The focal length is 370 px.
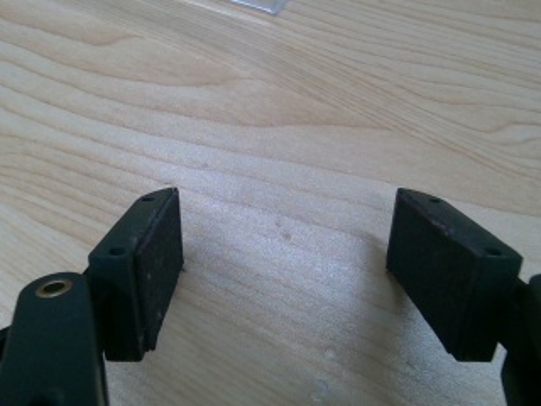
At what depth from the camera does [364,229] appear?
0.372ft

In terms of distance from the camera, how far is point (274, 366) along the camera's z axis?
0.09m

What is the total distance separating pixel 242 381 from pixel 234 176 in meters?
0.06

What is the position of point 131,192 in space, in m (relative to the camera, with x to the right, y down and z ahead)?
(-0.045, -0.004, 0.116)

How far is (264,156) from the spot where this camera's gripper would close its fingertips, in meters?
0.03

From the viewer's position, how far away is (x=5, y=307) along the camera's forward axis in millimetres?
97

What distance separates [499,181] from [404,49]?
6.7cm

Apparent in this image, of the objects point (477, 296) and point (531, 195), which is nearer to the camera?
point (477, 296)

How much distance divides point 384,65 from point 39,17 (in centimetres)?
14.9

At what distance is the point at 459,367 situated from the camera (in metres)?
0.10

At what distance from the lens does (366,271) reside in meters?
0.11

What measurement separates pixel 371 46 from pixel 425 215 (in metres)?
0.10

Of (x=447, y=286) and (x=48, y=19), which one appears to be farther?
(x=48, y=19)

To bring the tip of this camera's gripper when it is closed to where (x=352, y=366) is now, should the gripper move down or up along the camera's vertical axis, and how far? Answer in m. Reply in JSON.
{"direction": "down", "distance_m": 0.035}

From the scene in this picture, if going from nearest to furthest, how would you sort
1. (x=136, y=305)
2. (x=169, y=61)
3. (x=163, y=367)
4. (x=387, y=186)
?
(x=136, y=305)
(x=163, y=367)
(x=387, y=186)
(x=169, y=61)

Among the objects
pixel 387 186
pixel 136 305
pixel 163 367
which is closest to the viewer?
pixel 136 305

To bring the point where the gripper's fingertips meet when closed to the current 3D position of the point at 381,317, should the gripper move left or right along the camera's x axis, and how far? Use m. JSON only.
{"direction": "right", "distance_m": 0.025}

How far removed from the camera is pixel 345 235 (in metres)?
0.11

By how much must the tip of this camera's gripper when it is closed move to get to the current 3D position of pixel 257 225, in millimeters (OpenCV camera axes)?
(-8, 1, -1)

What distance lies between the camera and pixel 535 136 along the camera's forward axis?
135mm

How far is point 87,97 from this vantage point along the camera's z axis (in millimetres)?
135

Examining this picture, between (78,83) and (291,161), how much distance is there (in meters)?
0.09

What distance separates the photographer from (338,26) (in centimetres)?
15.9

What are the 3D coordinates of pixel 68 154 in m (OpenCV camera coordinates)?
(-0.069, -0.016, 0.122)

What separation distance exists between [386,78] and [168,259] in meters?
0.11

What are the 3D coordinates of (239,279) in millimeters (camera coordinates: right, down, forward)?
(-9, 22, 104)

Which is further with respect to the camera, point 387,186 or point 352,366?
point 387,186
